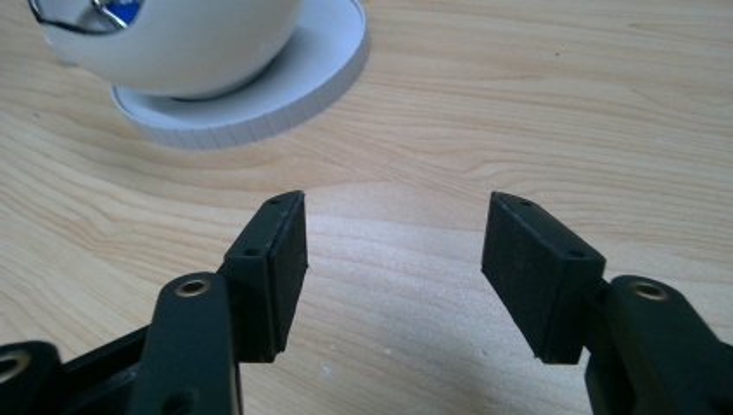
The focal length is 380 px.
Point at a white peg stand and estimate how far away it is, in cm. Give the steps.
Pixel: (312, 73)
Opposite edges: (144, 133), (365, 34)
Size in the image = sqrt((365 - 144)^2 + (133 - 34)^2) = 242 px
True size: about 14.1 cm
Distance from the camera = focal length * true size / size in the image = 380 * 14.1 / 242 = 22.1 cm
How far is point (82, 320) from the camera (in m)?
0.157
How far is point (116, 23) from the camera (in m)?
0.214
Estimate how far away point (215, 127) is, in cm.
19.7
